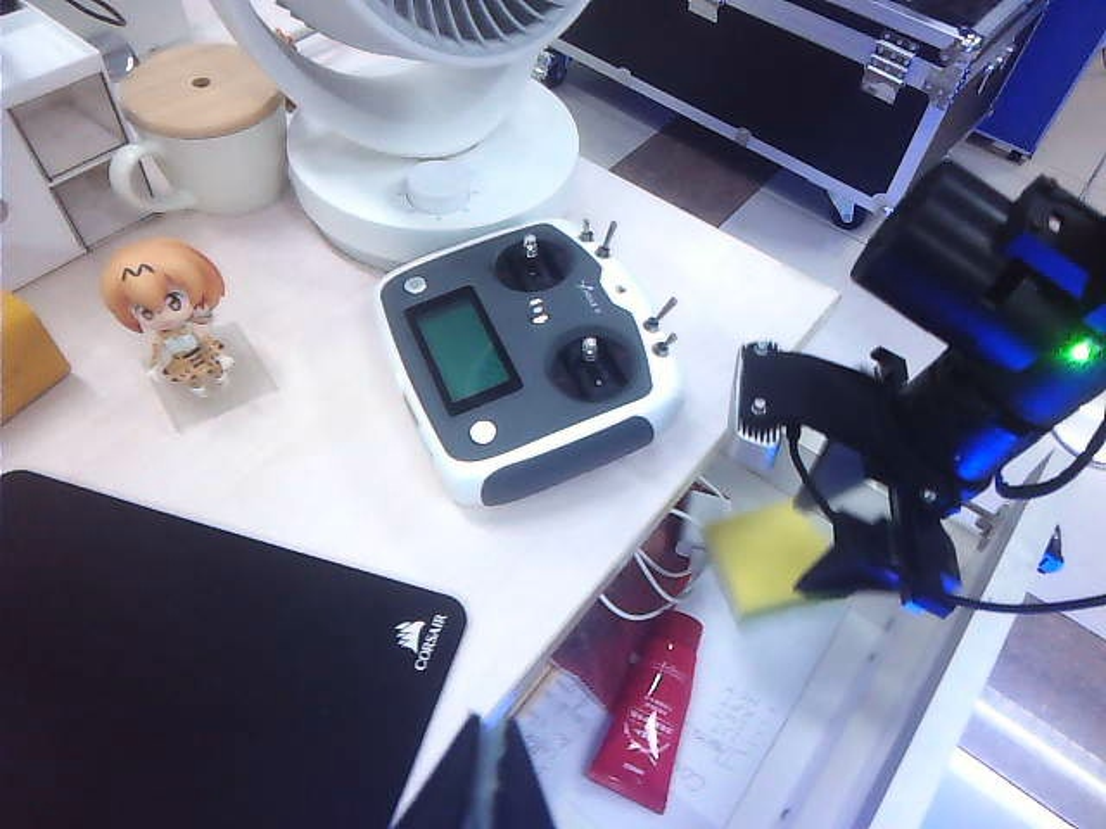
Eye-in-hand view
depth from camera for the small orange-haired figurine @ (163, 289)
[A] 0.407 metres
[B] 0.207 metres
A
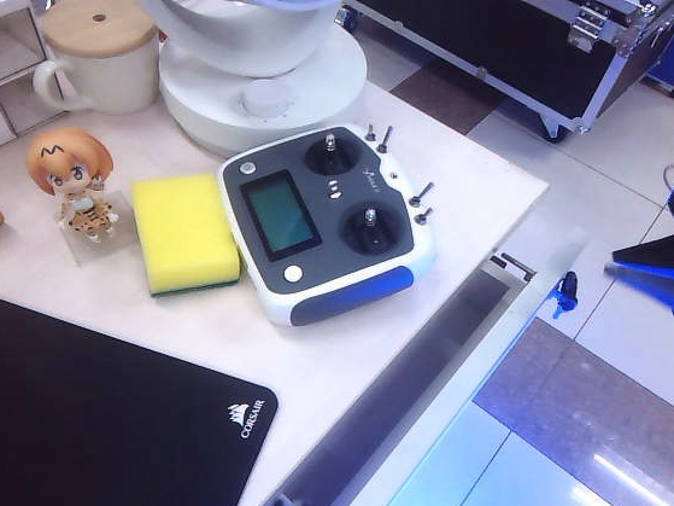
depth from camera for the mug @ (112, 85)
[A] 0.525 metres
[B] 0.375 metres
A
